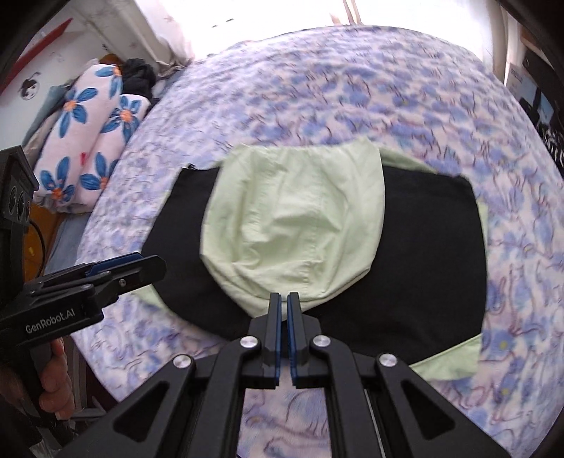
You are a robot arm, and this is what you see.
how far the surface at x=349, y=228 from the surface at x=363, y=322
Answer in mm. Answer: 110 mm
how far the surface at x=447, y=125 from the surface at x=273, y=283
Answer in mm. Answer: 440 mm
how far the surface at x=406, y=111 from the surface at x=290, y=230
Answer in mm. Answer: 350 mm
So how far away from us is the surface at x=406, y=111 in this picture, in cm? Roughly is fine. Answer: 32 cm
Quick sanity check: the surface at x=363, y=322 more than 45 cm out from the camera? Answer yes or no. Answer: no
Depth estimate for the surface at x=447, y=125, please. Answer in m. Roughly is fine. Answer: 0.29 m
